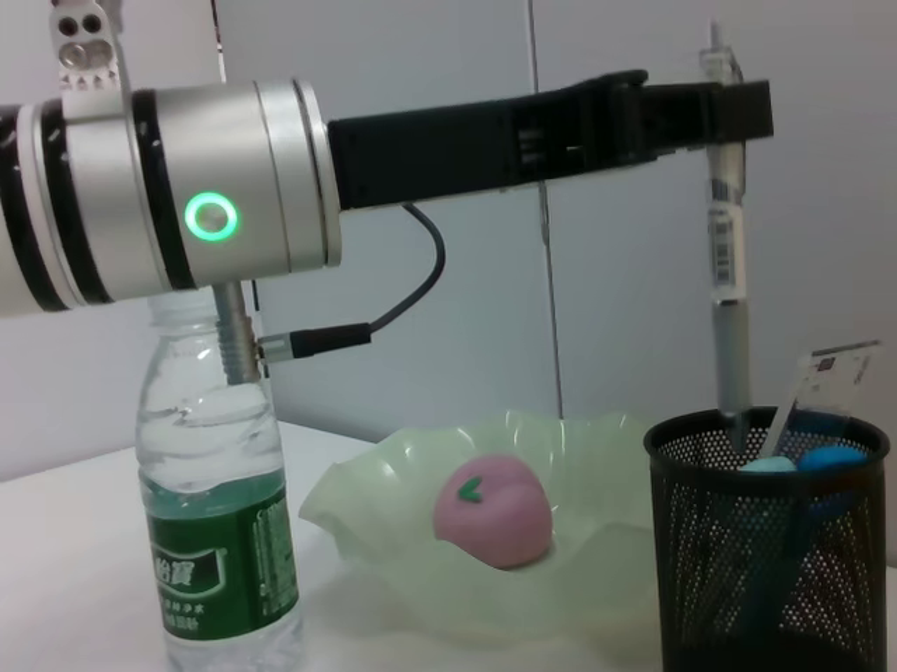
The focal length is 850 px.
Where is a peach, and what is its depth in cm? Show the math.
Location: (485, 510)
Edge pixels: (446, 483), (552, 537)
Size in the image = √((552 − 446)² + (537 − 483)²) = 119 px
True size ≈ 6.5 cm
Depth = focal length × true size / size in the image = 850 × 6.5 / 119 = 46.4 cm
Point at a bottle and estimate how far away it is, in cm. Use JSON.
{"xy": [219, 518], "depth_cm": 35.1}
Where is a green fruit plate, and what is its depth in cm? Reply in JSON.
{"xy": [365, 504], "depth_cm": 46.9}
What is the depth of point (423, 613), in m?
0.401
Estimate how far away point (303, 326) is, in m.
0.805
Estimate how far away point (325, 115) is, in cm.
70.5
